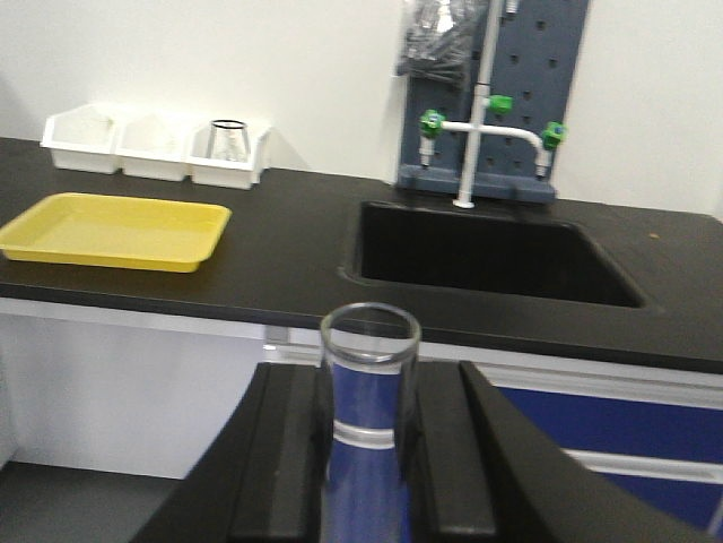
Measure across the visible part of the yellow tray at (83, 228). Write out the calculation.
Actual size ~ 33.0 cm
Opposite edges: (8, 223), (217, 239)
Size in pixels = sqrt((217 - 8)**2 + (239 - 223)**2) = 210 px
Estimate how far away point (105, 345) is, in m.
1.200
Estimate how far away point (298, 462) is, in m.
0.083
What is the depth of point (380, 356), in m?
0.100
